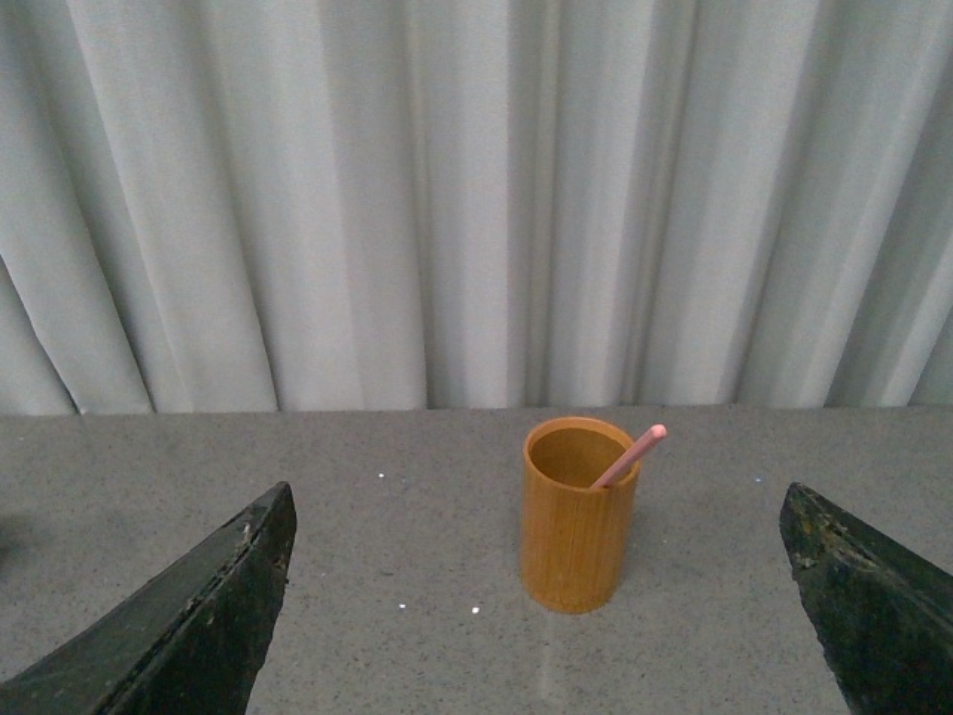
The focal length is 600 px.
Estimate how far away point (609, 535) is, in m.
0.41
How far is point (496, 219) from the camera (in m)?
0.57
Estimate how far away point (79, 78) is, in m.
0.51
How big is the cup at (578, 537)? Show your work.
Physical span ≈ 14.7 cm
Edge pixels: (575, 613), (583, 418)
Span in pixels = √((583 - 575)² + (613 - 418)²) = 195 px
